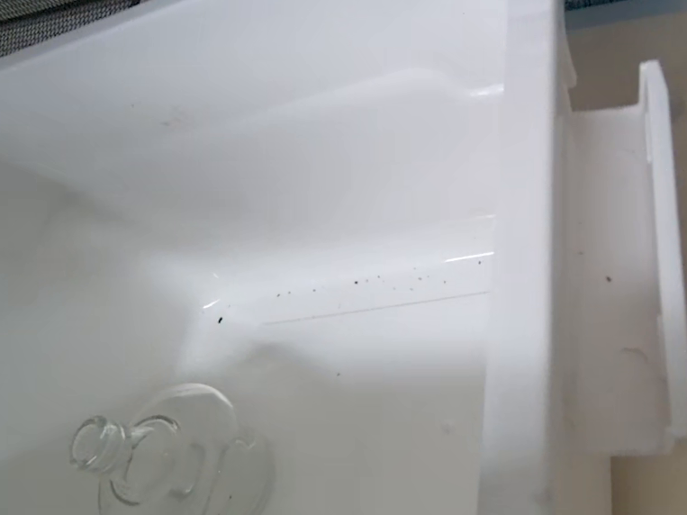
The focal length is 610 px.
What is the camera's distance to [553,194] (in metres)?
0.13

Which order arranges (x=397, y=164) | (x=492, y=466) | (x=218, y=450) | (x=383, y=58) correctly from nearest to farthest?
(x=492, y=466), (x=383, y=58), (x=397, y=164), (x=218, y=450)

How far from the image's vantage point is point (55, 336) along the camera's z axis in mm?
388

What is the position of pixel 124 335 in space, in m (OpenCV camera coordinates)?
(-0.124, 0.045, 0.417)

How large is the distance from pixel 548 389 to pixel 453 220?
21.7cm

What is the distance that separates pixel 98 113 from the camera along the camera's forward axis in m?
0.32

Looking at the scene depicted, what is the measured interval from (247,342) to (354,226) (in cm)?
11.7

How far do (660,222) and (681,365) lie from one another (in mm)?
35

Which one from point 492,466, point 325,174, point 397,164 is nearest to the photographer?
point 492,466

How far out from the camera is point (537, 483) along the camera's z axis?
101mm

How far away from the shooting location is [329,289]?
1.296 ft

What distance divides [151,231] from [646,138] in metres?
0.30

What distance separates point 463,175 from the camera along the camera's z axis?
0.29 meters

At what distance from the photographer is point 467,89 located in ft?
0.81

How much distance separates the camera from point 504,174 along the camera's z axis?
134 millimetres

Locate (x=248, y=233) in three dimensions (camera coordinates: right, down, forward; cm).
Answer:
(-4.8, -1.2, 37.7)

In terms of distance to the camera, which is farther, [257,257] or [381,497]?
[257,257]

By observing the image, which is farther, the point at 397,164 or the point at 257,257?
the point at 257,257

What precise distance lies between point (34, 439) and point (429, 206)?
0.23 meters

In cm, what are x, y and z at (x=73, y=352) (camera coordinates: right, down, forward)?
(-14.2, 5.1, 39.3)

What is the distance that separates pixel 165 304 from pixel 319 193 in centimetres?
15.9

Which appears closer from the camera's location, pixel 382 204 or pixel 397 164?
pixel 397 164

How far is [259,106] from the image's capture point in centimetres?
28.8
